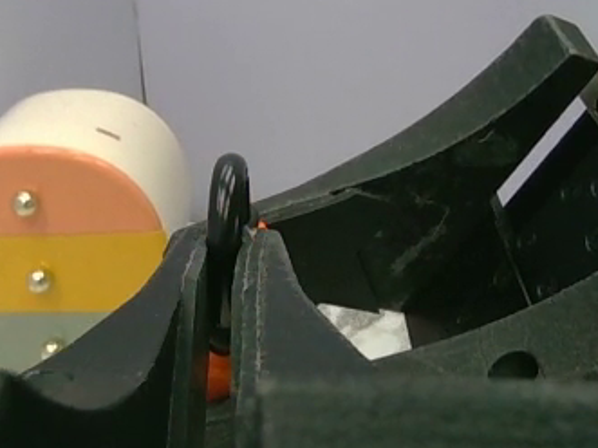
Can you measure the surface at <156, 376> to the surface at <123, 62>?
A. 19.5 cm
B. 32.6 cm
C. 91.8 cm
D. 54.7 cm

C

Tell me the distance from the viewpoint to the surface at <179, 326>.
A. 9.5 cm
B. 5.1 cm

A

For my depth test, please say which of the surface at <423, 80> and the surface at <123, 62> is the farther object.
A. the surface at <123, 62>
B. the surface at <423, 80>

A

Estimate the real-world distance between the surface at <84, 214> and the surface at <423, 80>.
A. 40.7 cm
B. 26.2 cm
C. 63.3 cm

A

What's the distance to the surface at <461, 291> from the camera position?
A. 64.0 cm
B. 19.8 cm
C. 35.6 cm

B

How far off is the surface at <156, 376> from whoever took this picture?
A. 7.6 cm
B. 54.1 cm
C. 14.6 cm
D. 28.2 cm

A

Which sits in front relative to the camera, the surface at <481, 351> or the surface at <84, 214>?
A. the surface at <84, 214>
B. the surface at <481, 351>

B

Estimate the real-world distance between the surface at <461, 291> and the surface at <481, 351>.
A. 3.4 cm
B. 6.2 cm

B

